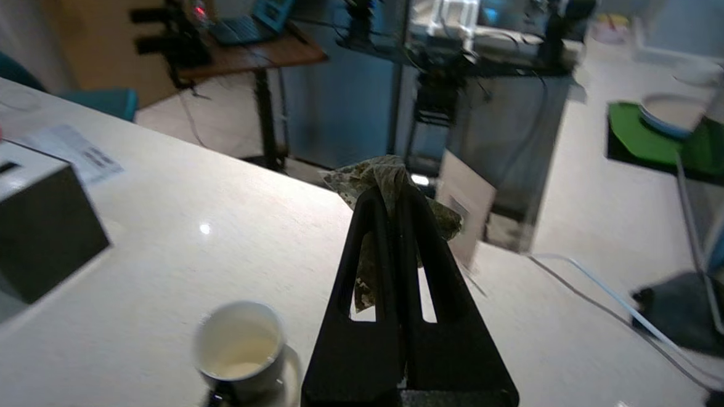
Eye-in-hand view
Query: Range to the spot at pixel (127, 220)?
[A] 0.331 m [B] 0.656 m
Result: B
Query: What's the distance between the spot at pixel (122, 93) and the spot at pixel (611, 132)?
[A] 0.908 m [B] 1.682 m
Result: B
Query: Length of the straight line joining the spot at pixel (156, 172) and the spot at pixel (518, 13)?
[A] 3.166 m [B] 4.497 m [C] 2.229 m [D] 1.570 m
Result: D
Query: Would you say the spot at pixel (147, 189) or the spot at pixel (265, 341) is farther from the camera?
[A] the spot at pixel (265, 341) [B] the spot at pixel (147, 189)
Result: B
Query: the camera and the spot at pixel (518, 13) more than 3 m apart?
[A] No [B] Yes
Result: A
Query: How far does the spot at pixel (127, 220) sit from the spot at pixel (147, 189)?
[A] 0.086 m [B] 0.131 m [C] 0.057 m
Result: A
